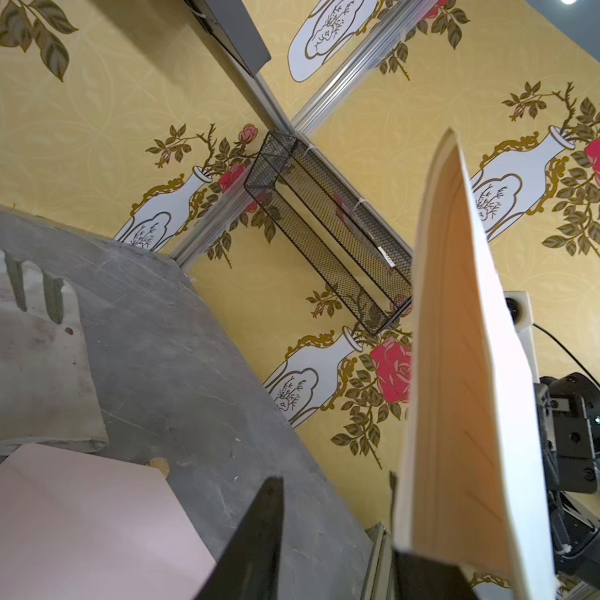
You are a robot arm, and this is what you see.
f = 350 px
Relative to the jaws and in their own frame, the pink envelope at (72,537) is 0.21 metres left, 0.20 metres down and 0.11 metres forward.
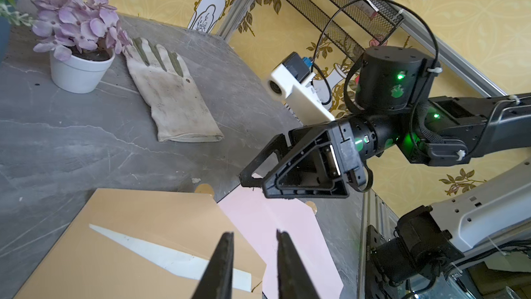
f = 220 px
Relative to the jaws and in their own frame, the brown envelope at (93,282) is 0.13 metres left, 0.11 metres down and 0.05 metres forward.
